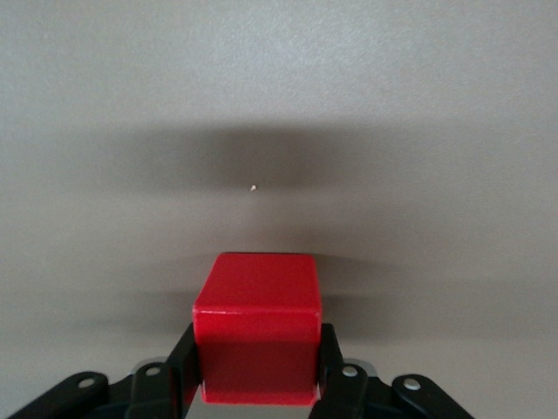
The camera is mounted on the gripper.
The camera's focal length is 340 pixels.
Now find how far the spot at pixel 477,265 is from the spot at pixel 267,31. (in millimeters) Tell me briefly. About 153 mm, straight-line.
Compute the depth of the spot at pixel 523,191 in camera coordinates. (in millimeters) Tell me briefly. 162 mm or so.
Work out how far the red block is from the camera's viewpoint. (in millimeters) Tell me briefly. It may not be in the frame, in which case answer 'unknown'. It's 137 mm away.
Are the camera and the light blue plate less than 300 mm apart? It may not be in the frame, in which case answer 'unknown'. unknown
